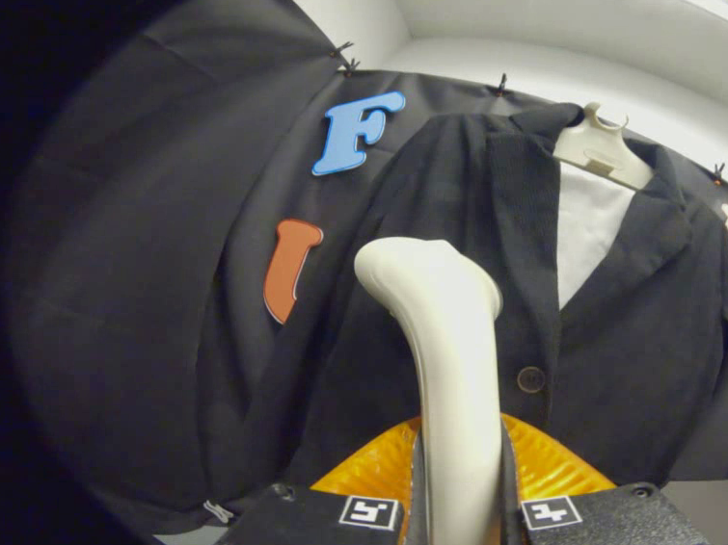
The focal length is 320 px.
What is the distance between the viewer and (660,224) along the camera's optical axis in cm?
18.8

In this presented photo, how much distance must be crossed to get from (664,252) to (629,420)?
174mm

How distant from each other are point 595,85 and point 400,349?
158.8cm

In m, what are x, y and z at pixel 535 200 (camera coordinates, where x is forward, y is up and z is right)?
(0.230, 0.073, 0.137)

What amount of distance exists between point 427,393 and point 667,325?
233mm

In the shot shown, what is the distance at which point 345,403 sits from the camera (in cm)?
22.3

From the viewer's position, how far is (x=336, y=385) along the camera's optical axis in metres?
0.230

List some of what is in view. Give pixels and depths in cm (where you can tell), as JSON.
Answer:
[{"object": "pale hanger", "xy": [603, 150]}, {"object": "cream garment steamer", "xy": [445, 367], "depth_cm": 11.4}, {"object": "dark button", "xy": [530, 379], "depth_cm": 18.6}, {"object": "dark jacket", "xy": [643, 328], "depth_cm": 17.6}]

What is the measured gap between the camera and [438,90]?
0.880 metres

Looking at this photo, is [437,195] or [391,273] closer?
[391,273]

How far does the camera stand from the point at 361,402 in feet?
0.724

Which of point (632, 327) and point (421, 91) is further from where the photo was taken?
point (421, 91)

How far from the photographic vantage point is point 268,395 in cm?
26.2

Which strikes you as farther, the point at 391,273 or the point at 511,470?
the point at 391,273

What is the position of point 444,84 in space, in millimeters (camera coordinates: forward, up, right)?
(885, 753, 204)

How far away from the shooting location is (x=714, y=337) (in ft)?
0.488

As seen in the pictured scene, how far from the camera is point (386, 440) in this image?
109mm

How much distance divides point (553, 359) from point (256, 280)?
79.7 cm
